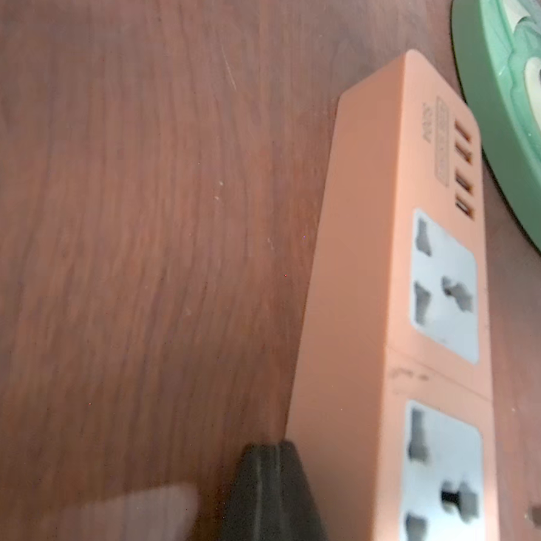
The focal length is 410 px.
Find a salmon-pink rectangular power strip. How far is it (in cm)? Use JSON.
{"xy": [391, 416], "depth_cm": 8.3}
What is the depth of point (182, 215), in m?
0.099
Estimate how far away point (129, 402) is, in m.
0.082
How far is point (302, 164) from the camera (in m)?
0.131
